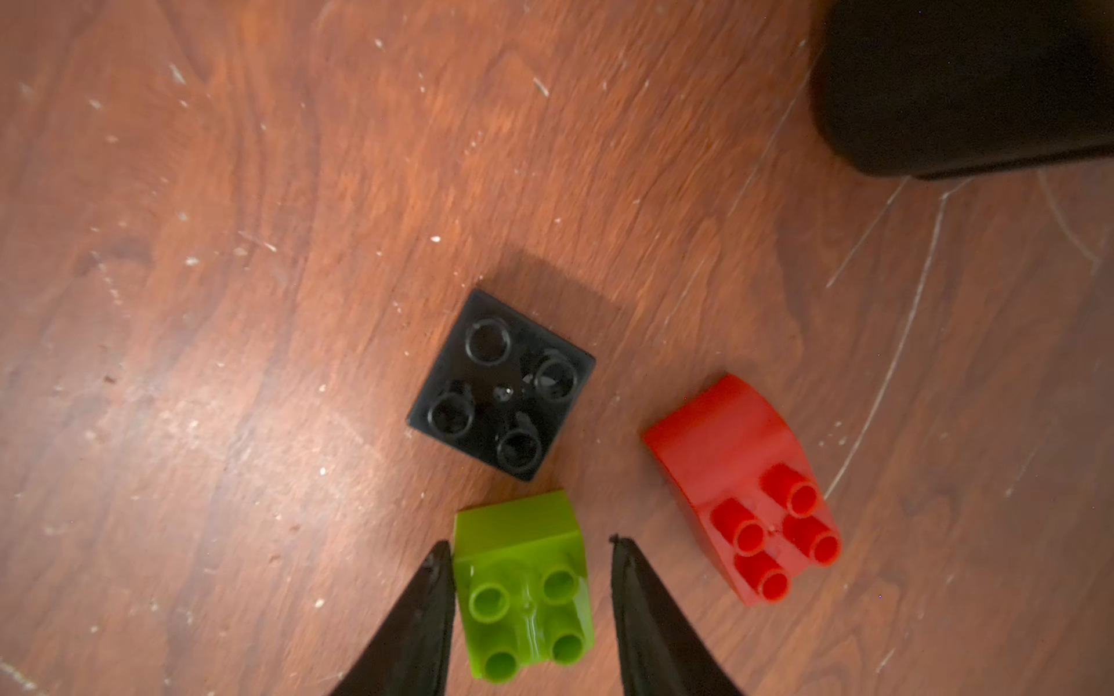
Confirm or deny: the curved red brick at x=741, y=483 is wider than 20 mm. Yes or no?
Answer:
yes
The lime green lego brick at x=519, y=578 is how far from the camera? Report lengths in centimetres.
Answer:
9.0 cm
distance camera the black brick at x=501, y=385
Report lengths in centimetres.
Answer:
8.6 cm
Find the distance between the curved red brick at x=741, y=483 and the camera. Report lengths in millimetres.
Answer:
102 mm
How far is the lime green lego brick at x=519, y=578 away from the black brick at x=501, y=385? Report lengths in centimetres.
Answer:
4.2 cm
